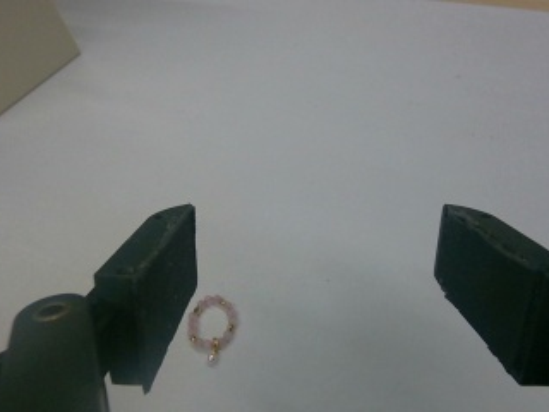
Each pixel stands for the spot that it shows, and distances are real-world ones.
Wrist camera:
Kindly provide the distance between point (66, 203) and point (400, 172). about 22.4cm
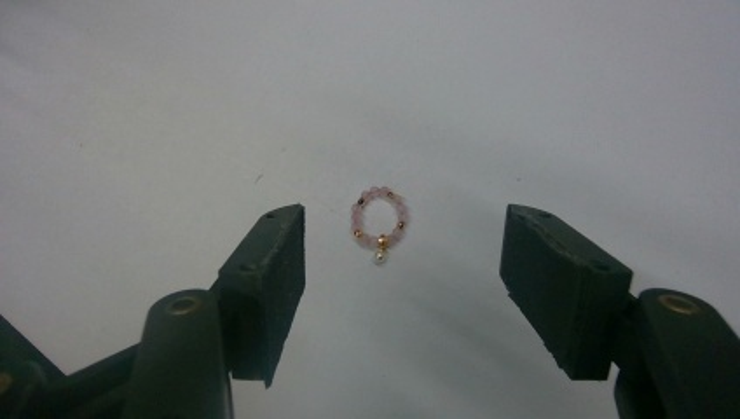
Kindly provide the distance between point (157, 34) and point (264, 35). about 7.2cm
